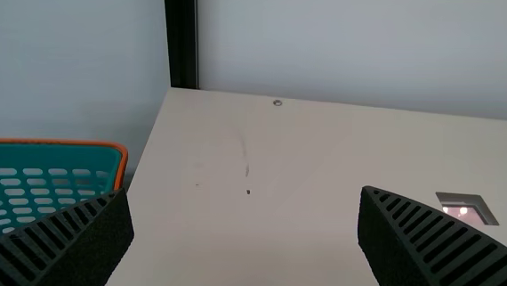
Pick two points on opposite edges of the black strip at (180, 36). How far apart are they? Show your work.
Actual size ≈ 4.1 cm
Endpoints: (167, 37), (196, 36)
Size in the image = √((196 - 167)² + (37 - 36)²) = 29 px
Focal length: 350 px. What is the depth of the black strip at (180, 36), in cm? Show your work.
Distance from the camera = focal length × actual size / size in the image = 350 × 4.1 / 29 = 49.5 cm
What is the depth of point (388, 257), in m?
0.104
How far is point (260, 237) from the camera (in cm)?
34.5
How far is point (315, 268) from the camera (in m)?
0.325
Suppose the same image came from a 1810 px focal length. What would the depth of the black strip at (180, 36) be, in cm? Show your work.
Distance from the camera = focal length × actual size / size in the image = 1810 × 4.1 / 29 = 255.9 cm
